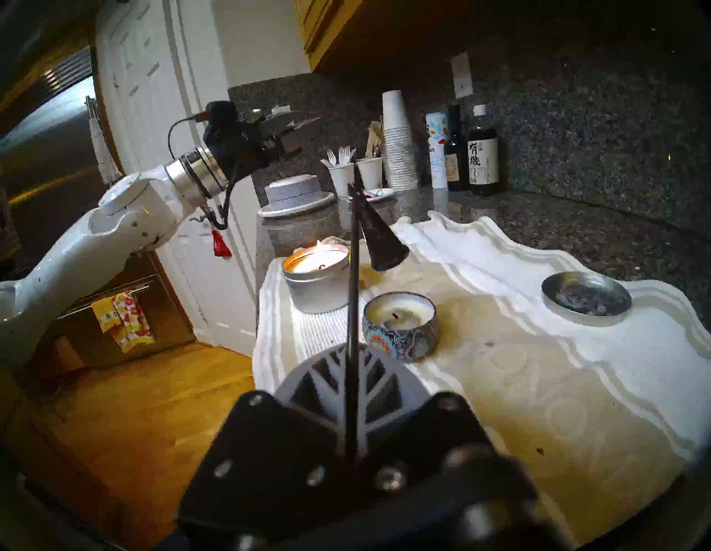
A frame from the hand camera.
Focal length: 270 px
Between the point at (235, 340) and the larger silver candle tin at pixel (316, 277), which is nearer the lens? I'd say the larger silver candle tin at pixel (316, 277).
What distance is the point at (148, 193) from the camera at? The point at (148, 193) sits about 33.2 cm away.
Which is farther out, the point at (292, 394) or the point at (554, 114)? I'd go with the point at (554, 114).
